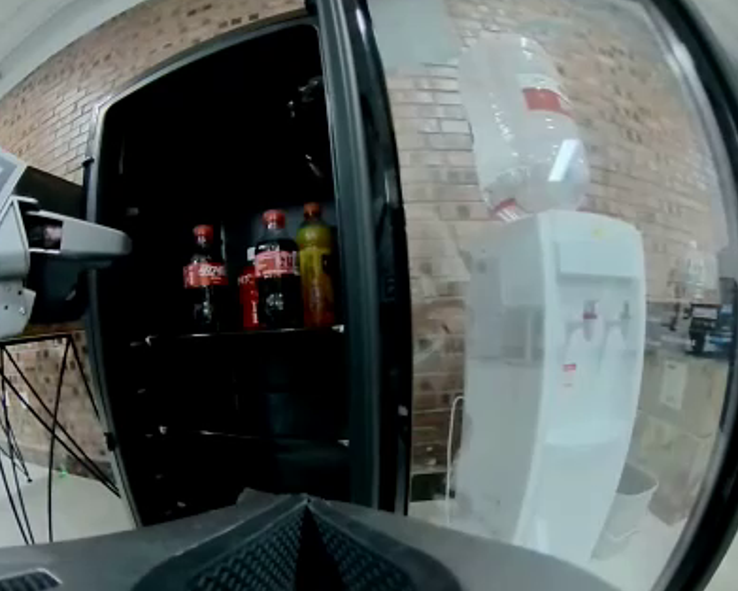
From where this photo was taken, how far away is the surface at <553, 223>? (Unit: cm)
Depth: 47.6 cm.
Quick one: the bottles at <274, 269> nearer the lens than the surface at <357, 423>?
Nope
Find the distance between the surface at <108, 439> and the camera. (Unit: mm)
The surface at <108, 439> sits about 248 mm away.
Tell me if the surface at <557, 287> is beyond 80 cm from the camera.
Nope
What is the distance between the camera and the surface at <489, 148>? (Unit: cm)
Approximately 63.8 cm.
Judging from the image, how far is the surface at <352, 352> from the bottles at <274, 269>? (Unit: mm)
They're about 217 mm apart.
